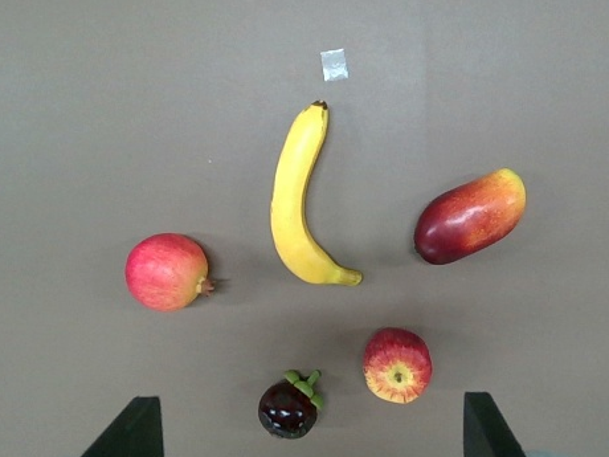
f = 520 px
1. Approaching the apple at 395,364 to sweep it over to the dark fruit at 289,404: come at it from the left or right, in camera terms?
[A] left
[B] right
[B] right
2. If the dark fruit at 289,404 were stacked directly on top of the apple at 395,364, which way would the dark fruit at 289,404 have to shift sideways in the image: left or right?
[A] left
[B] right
[B] right
